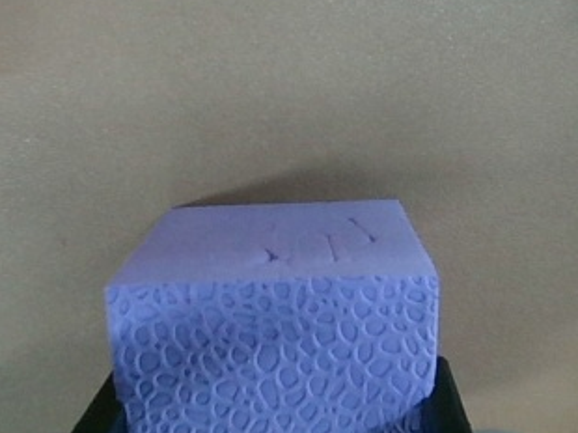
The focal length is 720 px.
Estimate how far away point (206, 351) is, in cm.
13.3
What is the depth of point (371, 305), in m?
0.13
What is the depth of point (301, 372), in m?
0.13
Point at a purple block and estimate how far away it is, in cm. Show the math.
Pixel: (273, 329)
Opposite edges: (118, 387), (431, 387)
Size in pixels = 431 - 118 = 313 px
Physical size ≈ 5.8 cm
Distance from the camera = focal length * physical size / size in pixels = 720 * 5.8 / 313 = 13.3 cm
